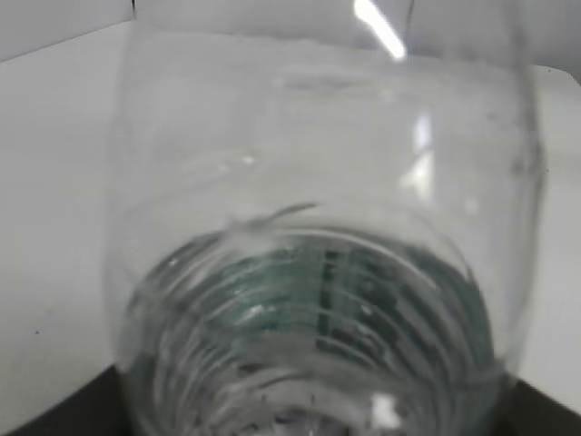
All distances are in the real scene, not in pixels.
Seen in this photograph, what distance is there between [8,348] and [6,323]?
1.3cm

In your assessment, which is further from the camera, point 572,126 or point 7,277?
point 572,126

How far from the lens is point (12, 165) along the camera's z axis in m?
0.27

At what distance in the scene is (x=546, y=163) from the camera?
0.31m

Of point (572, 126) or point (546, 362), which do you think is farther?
point (572, 126)

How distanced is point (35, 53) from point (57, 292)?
1.192 feet

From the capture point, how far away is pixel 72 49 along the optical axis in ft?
1.55

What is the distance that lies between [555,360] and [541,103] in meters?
0.30

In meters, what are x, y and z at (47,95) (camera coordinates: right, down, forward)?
(-0.197, -0.087, 0.365)

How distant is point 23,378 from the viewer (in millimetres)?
156

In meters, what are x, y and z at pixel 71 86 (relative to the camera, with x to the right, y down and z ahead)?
(-0.187, -0.099, 0.385)

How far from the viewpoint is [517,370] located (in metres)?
0.17

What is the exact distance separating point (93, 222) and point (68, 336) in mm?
74

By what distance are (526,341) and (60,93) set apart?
1.224 feet

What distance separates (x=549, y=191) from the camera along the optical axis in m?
0.28

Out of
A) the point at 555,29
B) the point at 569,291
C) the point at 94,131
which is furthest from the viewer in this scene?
the point at 555,29

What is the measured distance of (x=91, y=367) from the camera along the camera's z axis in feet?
0.53

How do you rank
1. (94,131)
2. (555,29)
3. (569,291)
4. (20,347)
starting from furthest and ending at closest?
(555,29)
(94,131)
(569,291)
(20,347)

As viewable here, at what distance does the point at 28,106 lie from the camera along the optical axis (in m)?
0.35

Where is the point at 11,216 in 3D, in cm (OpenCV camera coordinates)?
(-14.3, 0.7, 23.1)

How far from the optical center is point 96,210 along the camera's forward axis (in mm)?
240

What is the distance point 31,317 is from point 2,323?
10 millimetres
